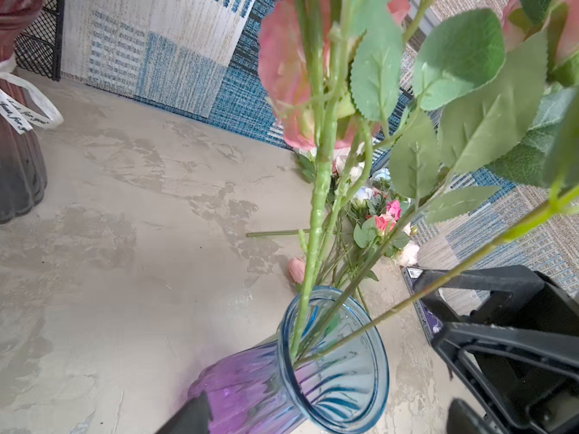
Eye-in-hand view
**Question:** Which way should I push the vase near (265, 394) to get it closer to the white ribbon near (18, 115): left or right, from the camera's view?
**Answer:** left

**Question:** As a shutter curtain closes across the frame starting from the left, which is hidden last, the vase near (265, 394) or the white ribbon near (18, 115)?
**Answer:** the vase

